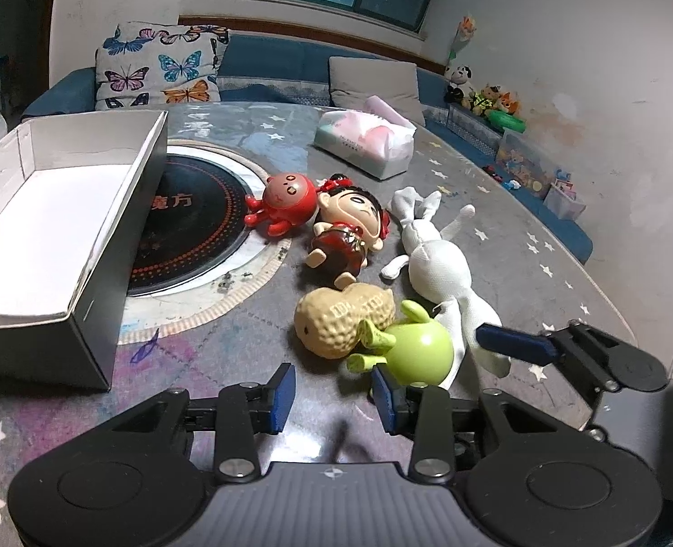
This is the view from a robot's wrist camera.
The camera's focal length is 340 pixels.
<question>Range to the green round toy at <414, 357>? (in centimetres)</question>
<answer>18.8cm.</answer>
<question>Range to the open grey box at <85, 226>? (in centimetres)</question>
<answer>23.8cm.</answer>
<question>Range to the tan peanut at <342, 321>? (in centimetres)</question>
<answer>19.2cm.</answer>
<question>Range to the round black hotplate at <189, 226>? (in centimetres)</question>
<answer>28.6cm.</answer>
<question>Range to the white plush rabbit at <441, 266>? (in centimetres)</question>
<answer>25.9cm.</answer>
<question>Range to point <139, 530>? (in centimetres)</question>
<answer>3.5cm.</answer>
